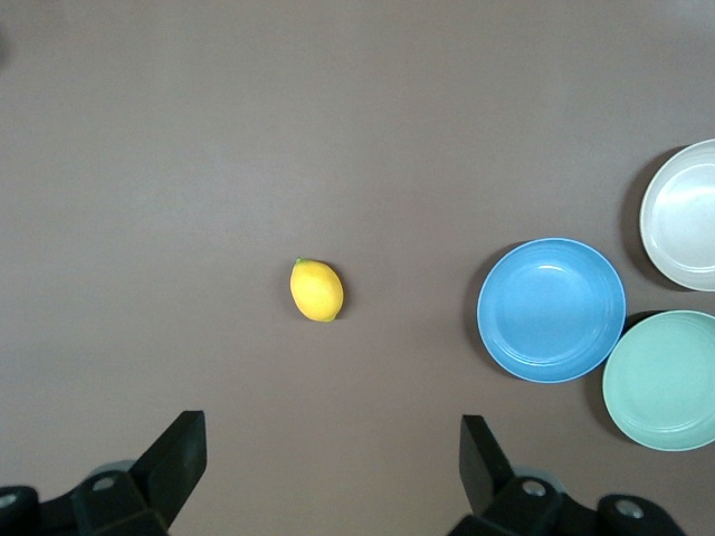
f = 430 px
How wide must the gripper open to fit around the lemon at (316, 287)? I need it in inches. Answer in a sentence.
Width-wise, the lemon at (316, 287) comes in at 2.7 in.
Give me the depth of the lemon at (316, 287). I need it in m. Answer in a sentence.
The depth of the lemon at (316, 287) is 0.555 m.
